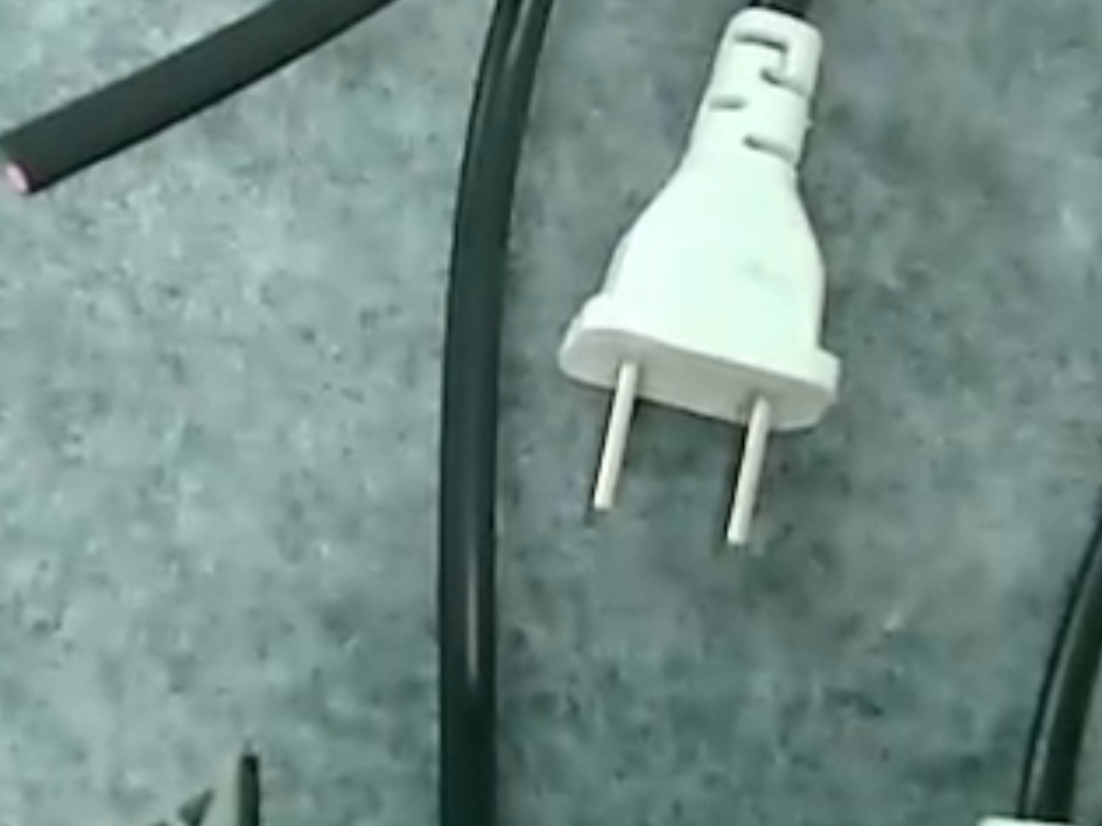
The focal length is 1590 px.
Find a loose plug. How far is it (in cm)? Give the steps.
Position in the image: (711, 295)
Endpoints: (632, 228), (821, 327)
Size in pixels = sqrt((821 - 632)**2 + (327 - 228)**2) = 213 px
Physical size ~ 1.8 cm
Depth = focal length * physical size / size in pixels = 1590 * 1.8 / 213 = 13.4 cm
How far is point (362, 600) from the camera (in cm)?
14.4
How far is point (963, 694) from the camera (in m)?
0.15
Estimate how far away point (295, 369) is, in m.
0.14
